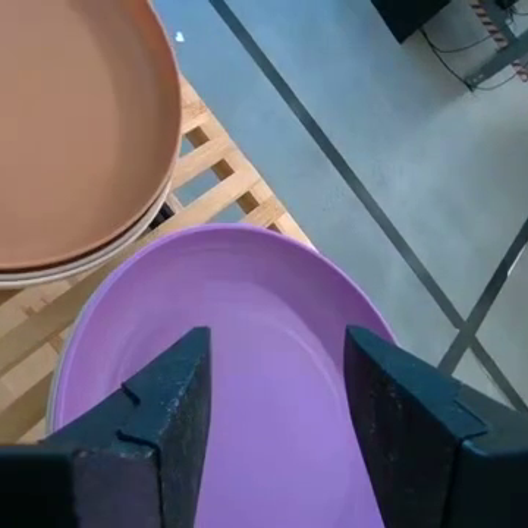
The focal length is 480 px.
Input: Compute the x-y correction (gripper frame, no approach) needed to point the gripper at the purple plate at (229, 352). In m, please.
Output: 0.014 metres to the left, then 0.068 metres down.
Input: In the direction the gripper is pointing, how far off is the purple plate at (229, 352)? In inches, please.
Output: Approximately 4.4 inches.
